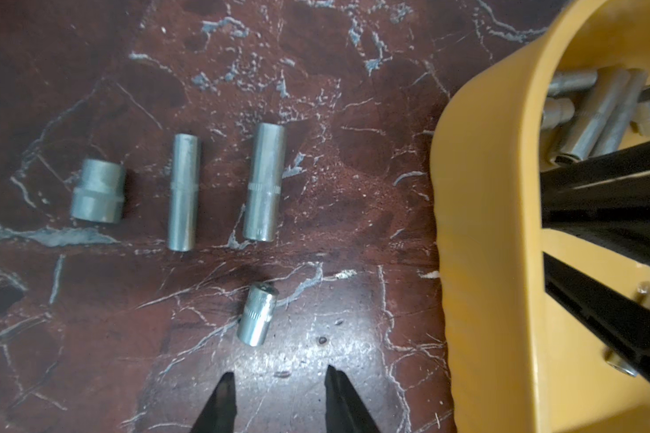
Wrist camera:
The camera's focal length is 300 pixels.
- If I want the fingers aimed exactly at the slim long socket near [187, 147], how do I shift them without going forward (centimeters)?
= left: 4.0, up: 5.5
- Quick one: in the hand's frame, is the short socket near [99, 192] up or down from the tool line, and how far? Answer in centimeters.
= up: 4.3
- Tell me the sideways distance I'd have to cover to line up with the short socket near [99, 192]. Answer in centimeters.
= left: 7.3
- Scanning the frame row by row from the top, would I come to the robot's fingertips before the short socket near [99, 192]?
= no
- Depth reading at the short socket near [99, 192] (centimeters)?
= 11.7
